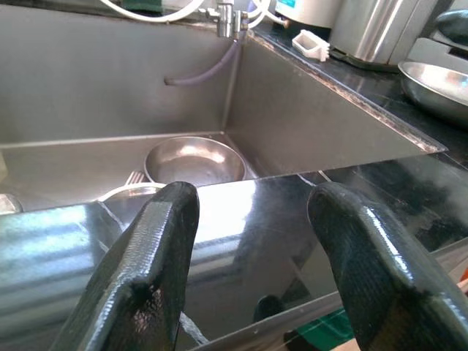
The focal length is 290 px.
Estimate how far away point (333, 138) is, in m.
0.382
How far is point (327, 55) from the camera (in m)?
0.439
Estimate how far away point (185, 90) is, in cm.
56.2
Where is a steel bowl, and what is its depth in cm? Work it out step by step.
Location: (199, 161)
Edge pixels: (145, 161), (243, 161)
Size in the image = 243 − 145 = 98 px
Real size ≈ 17.1 cm
Depth = focal length × real size / size in the image = 290 × 17.1 / 98 = 50.6 cm
